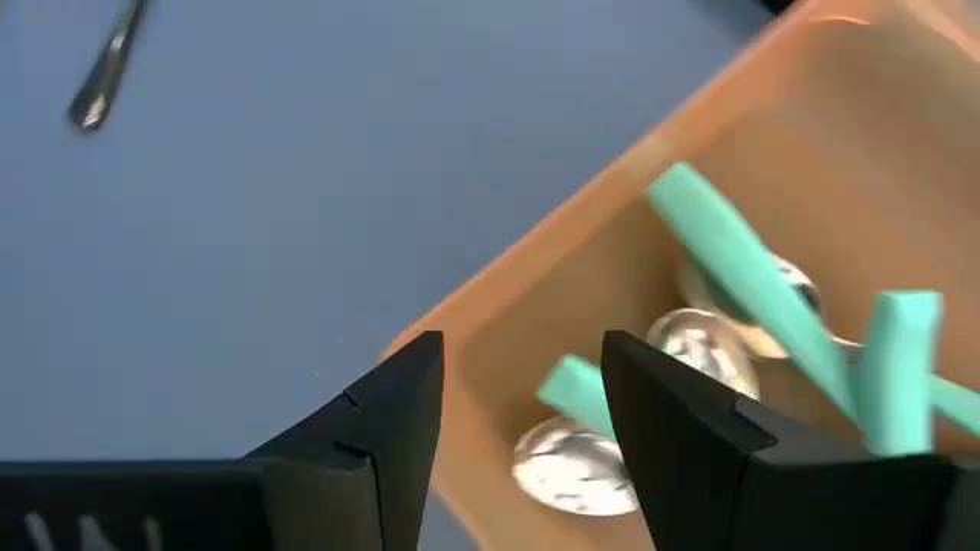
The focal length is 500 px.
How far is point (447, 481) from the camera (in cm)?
19.9
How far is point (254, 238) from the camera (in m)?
0.218
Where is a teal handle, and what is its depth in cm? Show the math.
Position in the image: (706, 222)
Opposite edges: (664, 173), (850, 392)
Span in pixels = sqrt((850 - 664)^2 + (392 - 173)^2) = 287 px
True span: about 9.8 cm
Distance from the camera = focal length * true span / span in pixels = 500 * 9.8 / 287 = 17.1 cm
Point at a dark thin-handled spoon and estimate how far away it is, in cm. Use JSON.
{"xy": [89, 107], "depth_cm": 23.1}
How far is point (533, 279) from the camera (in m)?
0.196
